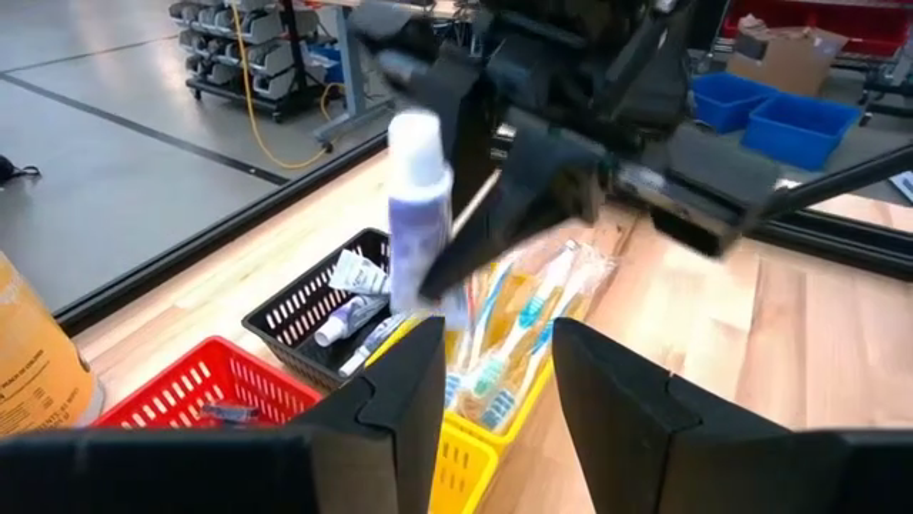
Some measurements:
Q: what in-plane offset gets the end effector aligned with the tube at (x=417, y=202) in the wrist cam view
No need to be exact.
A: left by 25 millimetres; up by 21 millimetres
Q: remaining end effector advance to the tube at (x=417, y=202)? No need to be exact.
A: about 56 millimetres
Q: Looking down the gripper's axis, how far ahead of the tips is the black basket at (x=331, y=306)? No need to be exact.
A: about 292 millimetres
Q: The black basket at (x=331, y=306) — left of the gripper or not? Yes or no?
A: yes
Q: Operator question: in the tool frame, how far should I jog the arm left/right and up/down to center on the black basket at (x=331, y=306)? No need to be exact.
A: left by 131 millimetres; down by 130 millimetres
